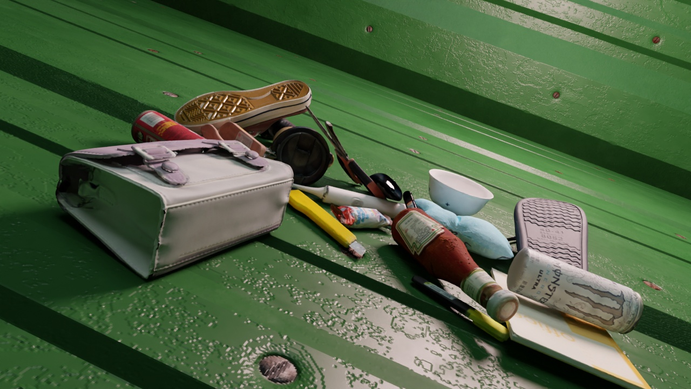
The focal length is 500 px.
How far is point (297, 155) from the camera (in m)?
0.747
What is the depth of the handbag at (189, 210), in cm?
51.7
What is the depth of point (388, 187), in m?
0.789
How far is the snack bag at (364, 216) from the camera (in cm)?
69.5
